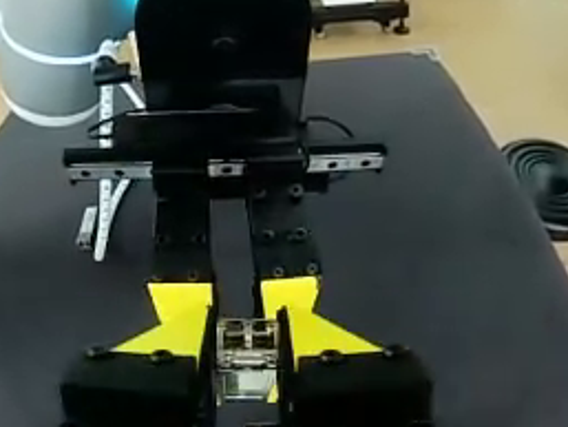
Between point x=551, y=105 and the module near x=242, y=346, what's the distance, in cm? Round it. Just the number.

202

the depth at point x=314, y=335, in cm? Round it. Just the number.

10

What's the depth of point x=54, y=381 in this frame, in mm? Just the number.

340

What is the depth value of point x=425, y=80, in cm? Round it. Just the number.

61

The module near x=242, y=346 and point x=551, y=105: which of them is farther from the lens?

point x=551, y=105

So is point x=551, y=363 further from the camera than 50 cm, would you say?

No.

